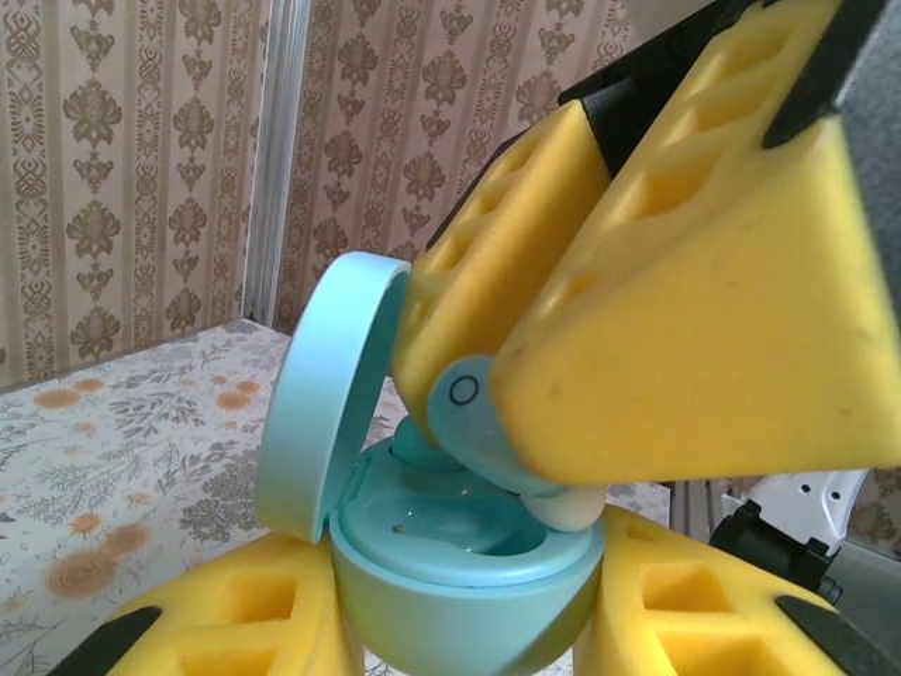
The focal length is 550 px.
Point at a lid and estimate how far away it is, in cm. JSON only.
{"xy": [332, 373], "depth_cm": 6.2}
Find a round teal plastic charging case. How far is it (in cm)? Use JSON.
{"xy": [458, 583], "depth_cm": 6.2}
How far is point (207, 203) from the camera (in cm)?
81.1
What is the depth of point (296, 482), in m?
0.064
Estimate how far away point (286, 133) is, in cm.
85.8
